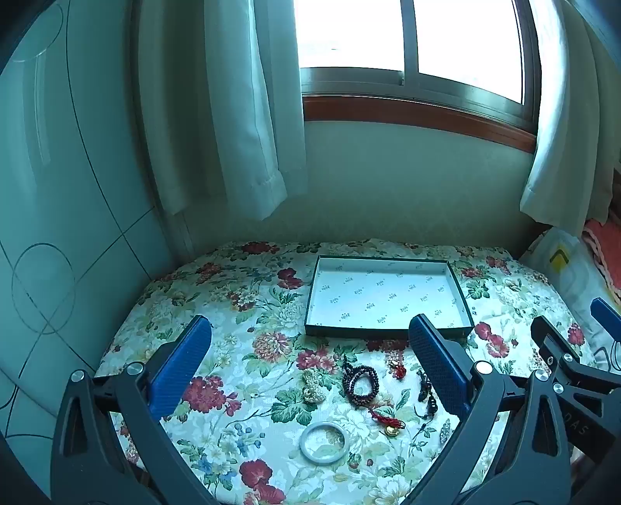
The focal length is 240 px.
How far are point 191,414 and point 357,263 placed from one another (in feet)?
1.571

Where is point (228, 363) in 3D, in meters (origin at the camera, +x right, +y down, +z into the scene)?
(-0.147, 0.203, 0.379)

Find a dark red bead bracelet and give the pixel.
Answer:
[361, 383]

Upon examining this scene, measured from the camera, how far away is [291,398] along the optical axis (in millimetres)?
326

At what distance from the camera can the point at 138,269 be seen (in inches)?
23.77

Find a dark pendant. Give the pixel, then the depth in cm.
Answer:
(425, 392), 30.2 cm

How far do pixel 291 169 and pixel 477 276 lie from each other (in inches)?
22.56

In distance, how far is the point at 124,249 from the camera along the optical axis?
0.538 metres

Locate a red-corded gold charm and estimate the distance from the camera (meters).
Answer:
(390, 424), 0.269 meters

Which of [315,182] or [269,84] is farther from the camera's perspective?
[315,182]

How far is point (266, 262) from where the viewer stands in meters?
0.654

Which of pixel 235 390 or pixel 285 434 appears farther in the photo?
pixel 235 390

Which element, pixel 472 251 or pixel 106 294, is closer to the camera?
pixel 106 294

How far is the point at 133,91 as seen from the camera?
1.444 feet

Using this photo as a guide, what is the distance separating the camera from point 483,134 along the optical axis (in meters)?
0.520

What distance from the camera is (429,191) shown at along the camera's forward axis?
2.150 feet

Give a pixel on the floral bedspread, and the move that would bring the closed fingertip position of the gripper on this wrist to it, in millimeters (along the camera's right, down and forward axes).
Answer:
[248,295], offset (-138, 66, 392)

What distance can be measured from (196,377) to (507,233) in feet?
3.493

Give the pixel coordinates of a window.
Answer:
(408, 51)

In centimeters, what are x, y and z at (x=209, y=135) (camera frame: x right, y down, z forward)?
(-26.5, -30.3, 53.9)

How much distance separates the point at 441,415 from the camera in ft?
0.878

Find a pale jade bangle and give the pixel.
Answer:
(324, 442)

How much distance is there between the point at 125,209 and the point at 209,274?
1.087 feet
